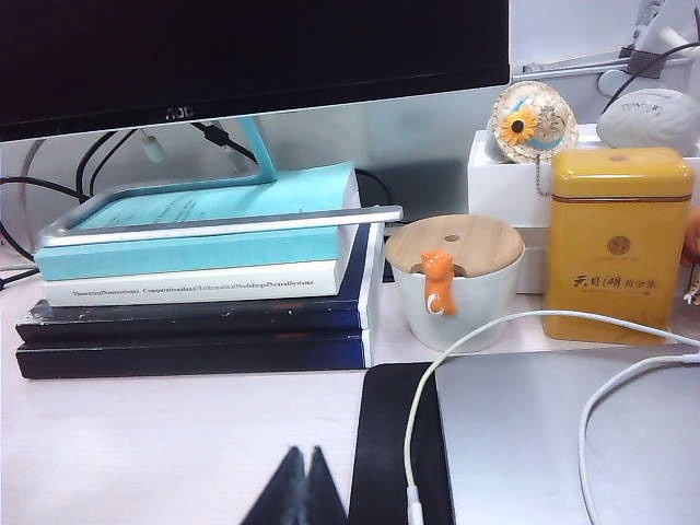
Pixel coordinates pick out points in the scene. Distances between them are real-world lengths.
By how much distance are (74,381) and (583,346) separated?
40.6 cm

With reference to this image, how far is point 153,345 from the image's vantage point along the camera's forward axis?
39.8 cm

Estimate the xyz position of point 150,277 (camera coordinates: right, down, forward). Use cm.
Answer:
(-16.9, 1.3, 40.8)

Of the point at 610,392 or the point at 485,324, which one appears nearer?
the point at 610,392

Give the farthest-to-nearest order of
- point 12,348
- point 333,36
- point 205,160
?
point 205,160 > point 12,348 > point 333,36

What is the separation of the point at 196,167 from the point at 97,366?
0.256 m

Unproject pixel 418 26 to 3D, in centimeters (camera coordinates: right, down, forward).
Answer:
(4.7, -17.6, 37.6)

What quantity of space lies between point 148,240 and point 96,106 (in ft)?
0.397

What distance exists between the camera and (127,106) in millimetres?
417

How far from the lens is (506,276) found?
0.355 meters

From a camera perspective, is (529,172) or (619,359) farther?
(529,172)

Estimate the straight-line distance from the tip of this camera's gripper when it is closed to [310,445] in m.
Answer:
0.242

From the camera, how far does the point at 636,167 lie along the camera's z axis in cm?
32.8

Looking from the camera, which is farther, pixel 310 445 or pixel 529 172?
pixel 529 172

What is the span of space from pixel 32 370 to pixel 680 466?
46.4 centimetres

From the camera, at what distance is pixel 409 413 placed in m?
0.321

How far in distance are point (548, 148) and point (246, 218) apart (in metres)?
0.251

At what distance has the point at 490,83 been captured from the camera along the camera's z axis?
39.0cm

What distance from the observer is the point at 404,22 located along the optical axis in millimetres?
376

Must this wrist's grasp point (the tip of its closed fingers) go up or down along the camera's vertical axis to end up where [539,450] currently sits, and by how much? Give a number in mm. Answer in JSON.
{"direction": "down", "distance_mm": 67}

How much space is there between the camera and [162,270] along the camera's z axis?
410 millimetres

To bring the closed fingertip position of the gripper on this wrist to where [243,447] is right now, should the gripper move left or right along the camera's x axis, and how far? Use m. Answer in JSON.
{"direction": "left", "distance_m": 0.065}

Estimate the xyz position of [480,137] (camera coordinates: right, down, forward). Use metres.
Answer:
(0.119, -0.119, 0.477)

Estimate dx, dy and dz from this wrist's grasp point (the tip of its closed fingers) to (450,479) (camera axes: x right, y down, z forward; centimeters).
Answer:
(5.9, 8.0, 17.1)

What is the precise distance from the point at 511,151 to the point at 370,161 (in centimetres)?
23.4

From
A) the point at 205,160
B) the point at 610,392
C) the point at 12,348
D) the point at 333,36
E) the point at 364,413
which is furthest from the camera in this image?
the point at 205,160

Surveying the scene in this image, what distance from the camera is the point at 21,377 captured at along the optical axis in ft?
1.380
